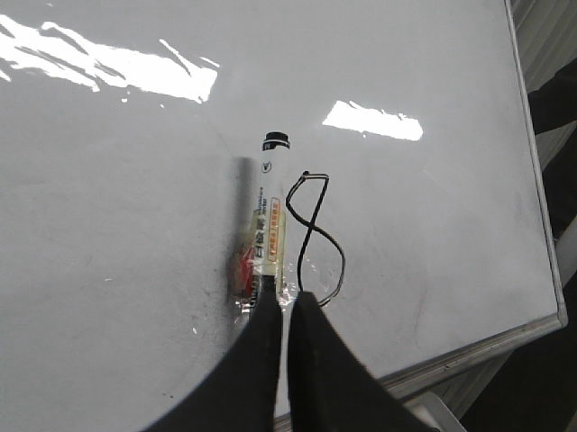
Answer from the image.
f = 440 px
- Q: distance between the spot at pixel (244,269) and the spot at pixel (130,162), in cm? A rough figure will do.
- 8 cm
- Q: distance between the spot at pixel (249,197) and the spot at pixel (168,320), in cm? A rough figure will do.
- 8 cm
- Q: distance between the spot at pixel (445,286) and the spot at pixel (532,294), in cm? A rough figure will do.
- 21 cm
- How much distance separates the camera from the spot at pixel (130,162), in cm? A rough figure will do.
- 21 cm
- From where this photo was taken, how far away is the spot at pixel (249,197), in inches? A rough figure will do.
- 10 in
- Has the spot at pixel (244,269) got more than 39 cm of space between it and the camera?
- no
